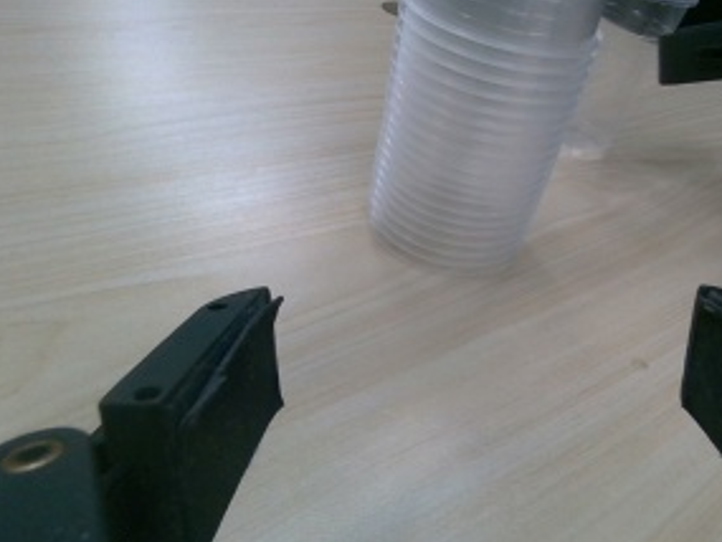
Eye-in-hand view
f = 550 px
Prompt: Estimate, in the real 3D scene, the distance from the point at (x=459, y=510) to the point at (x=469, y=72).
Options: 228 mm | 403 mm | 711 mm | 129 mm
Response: 129 mm

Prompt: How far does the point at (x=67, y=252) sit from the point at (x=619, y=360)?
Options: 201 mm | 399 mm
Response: 201 mm

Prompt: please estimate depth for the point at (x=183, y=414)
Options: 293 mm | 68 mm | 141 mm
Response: 68 mm

